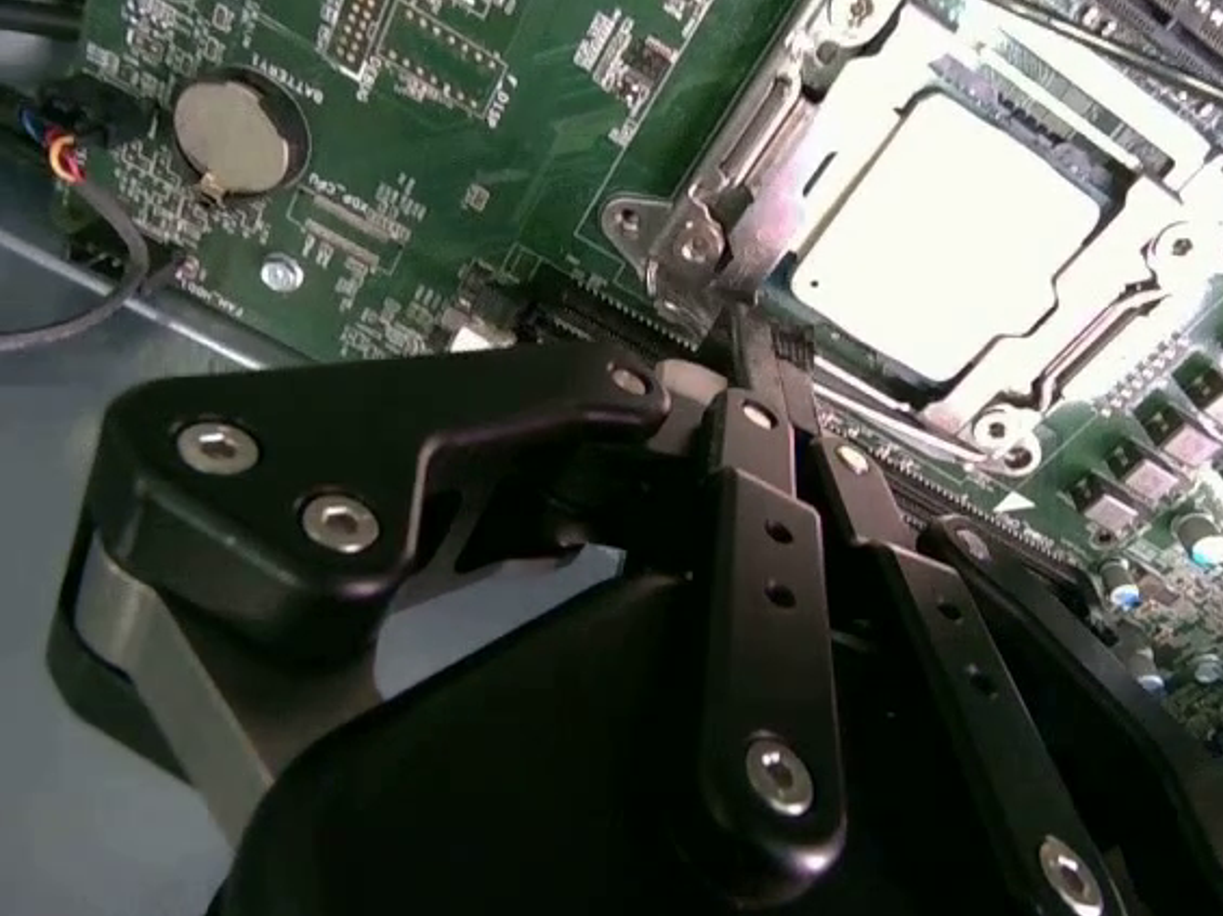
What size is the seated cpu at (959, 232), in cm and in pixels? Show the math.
Actual span ≈ 4.2 cm
Opposite edges: (879, 349), (1021, 145)
Span in the image = √((1021 − 879)² + (349 − 145)²) = 249 px
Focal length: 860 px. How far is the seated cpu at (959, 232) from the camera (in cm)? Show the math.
Distance from the camera = focal length × actual span / span in the image = 860 × 4.2 / 249 = 14.5 cm
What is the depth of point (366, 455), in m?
0.080
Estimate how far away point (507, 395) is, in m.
0.098
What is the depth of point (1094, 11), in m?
0.132
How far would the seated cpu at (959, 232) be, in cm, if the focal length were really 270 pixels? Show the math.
Distance from the camera = focal length × actual span / span in the image = 270 × 4.2 / 249 = 4.6 cm
